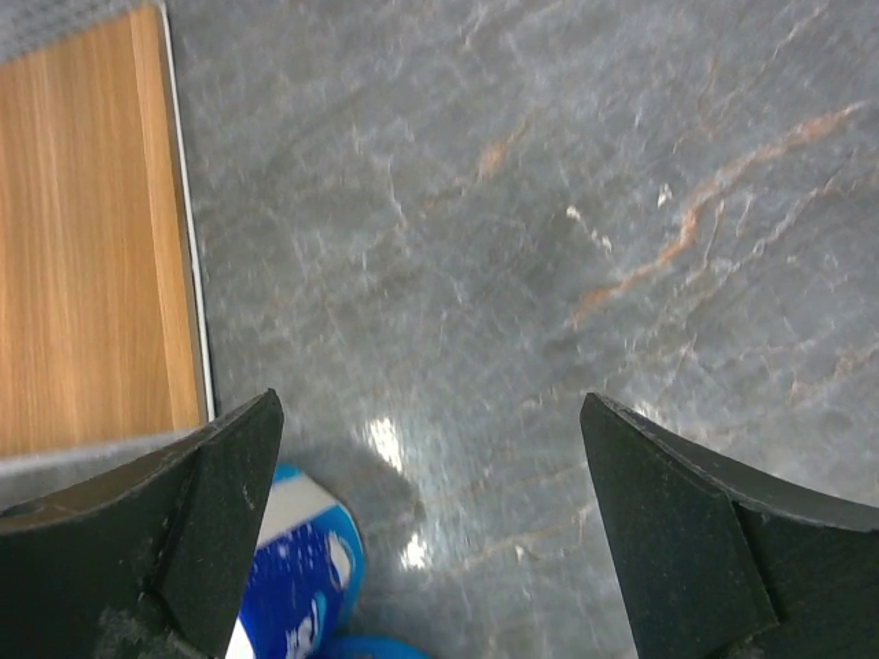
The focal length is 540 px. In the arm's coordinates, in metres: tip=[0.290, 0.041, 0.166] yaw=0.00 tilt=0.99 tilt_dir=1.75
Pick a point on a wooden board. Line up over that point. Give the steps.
Wooden board: at (99, 337)
Where the gripper would land: (507, 394)
Gap right in the picture ≈ -0.268 m
Gap up in the picture ≈ 0.039 m
Picture right, in the arm's axes = (cos(yaw), sin(yaw)) = (cos(0.00), sin(0.00)) = (1.000, 0.000)
Picture up, in the arm's axes = (-sin(yaw), cos(yaw)) = (0.000, 1.000)
Move = gap right · picture right + gap up · picture up = -0.268 · (1.000, 0.000) + 0.039 · (0.000, 1.000) = (-0.268, 0.039) m
Goal = tip + move = (0.290, 0.041) + (-0.268, 0.039) = (0.022, 0.080) m
Distance to move = √((-0.268)² + 0.039²) = 0.271 m
Lined up before the move (within 0.02 m)? 0.271 ≥ 0.02, so no
